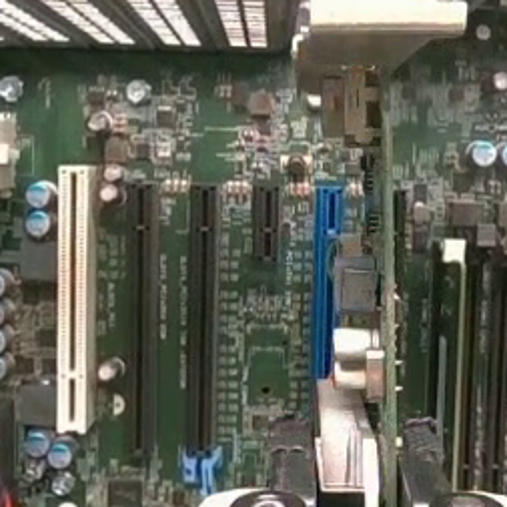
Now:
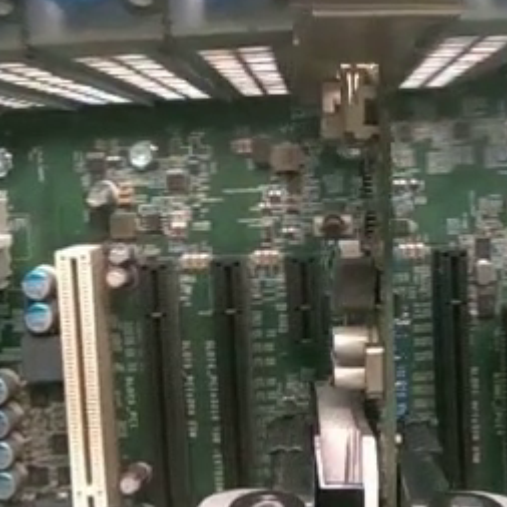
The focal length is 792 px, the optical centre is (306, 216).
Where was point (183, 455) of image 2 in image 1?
[153, 356]
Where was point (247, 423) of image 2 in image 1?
[211, 330]
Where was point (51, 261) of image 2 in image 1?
[52, 176]
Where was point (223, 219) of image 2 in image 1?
[203, 152]
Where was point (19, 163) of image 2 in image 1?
[28, 91]
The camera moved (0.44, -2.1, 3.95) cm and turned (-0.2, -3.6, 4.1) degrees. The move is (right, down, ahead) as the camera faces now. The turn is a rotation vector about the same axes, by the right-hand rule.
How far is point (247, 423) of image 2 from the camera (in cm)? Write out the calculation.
Same point in image 1: (211, 330)
Lens distortion: small
With the camera's turn undone = (211, 330) rotated by (0.2, 3.6, -4.1) degrees = (269, 331)
Disparity in y = 331 − 423 = -92 px
Pixels from centre = 331 − 216 = 115 px
Depth = (focal length × move down − pixels from centre × move ahead) / disparity = (792 × (-2.1) − 115 × 3.95) / (-92) = (-1663.2 − 454.25) / (-92) = -2117.45 / (-92) = 23.0 cm
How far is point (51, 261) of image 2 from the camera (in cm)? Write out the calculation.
Same point in image 1: (52, 176)
Lens distortion: small
With the camera's turn undone = (52, 176) rotated by (0.2, 3.6, -4.1) degrees = (104, 190)
Disparity in y = 190 − 261 = -71 px
Pixels from centre = 190 − 216 = -26 px
Depth = (focal length × move down − pixels from centre × move ahead) / disparity = (792 × (-2.1) − (-26) × 3.95) / (-71) = (-1663.2 − (-102.7)) / (-71) = -1560.5 / (-71) = 22.0 cm
